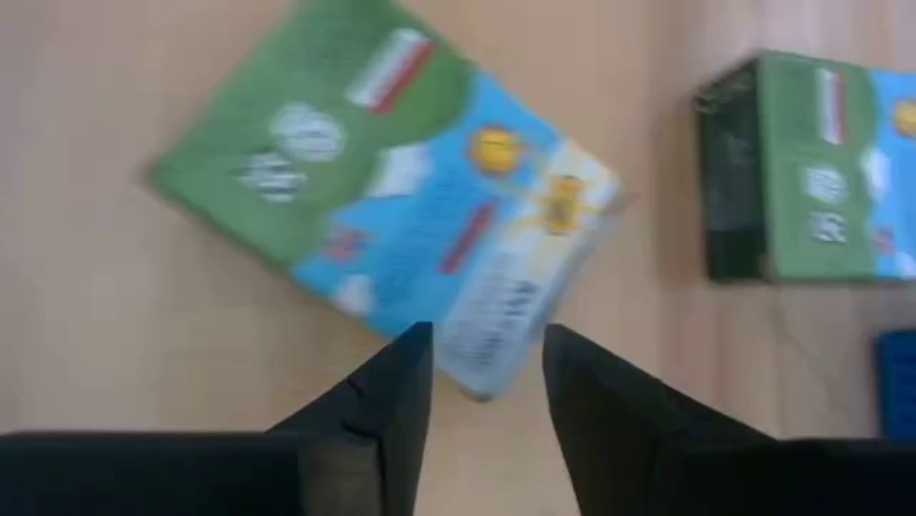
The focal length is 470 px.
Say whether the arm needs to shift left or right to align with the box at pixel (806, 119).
right
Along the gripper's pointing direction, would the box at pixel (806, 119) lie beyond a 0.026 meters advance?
yes
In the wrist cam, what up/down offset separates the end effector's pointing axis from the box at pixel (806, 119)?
up by 0.046 meters
